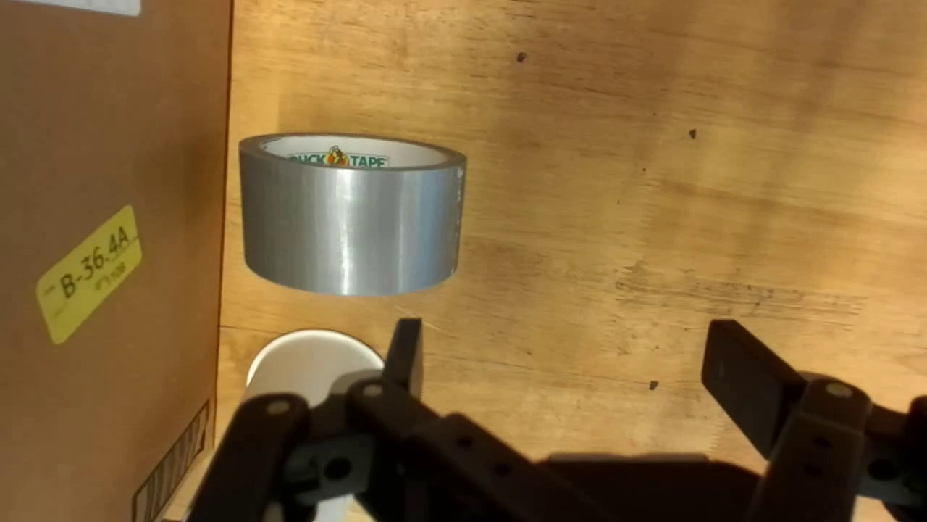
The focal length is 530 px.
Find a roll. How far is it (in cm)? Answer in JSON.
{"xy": [352, 198], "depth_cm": 18.1}
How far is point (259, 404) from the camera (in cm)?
10.6
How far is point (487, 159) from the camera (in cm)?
26.8
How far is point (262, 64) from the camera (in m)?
0.255
